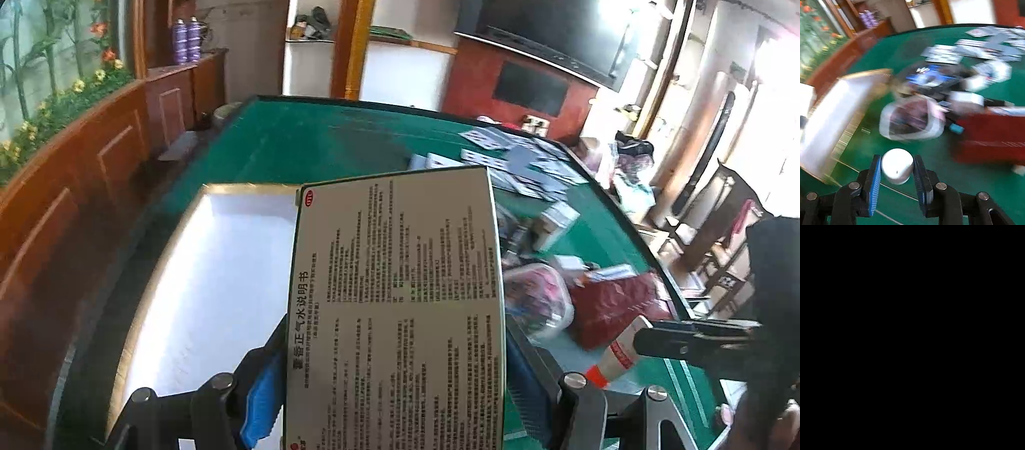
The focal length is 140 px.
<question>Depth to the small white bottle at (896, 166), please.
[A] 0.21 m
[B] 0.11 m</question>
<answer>[B]</answer>
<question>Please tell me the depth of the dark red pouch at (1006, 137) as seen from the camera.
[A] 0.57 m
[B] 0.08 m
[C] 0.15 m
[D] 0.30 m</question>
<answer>[C]</answer>
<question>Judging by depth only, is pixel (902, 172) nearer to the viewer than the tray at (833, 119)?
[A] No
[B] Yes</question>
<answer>[B]</answer>
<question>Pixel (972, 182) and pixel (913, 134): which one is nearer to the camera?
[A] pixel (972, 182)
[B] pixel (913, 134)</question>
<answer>[A]</answer>
